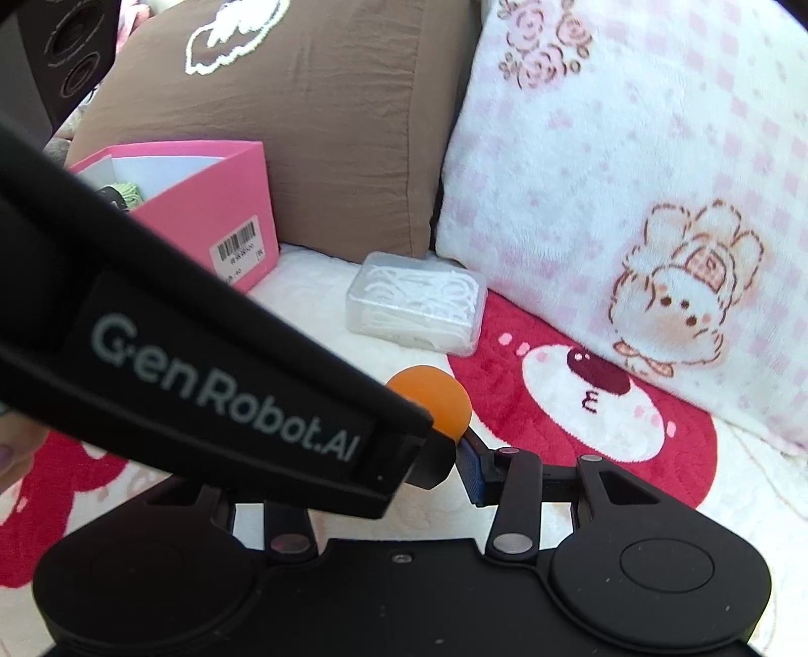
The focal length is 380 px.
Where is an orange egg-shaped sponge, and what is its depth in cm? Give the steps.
Location: (427, 386)
Endpoints: (406, 369), (468, 425)
Apparent span = √((468 - 406)² + (425 - 369)²) = 84 px
Physical span ≈ 3.3 cm
Distance from the camera = focal length · physical span / apparent span = 380 · 3.3 / 84 = 14.9 cm
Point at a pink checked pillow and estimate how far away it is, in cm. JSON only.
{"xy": [626, 165], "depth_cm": 17.9}
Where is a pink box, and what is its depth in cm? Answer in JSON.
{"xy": [206, 192], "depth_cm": 20.1}
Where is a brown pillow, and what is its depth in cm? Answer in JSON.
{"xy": [346, 90], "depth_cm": 22.2}
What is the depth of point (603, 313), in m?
0.235
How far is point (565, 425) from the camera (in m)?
0.210
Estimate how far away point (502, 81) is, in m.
0.204
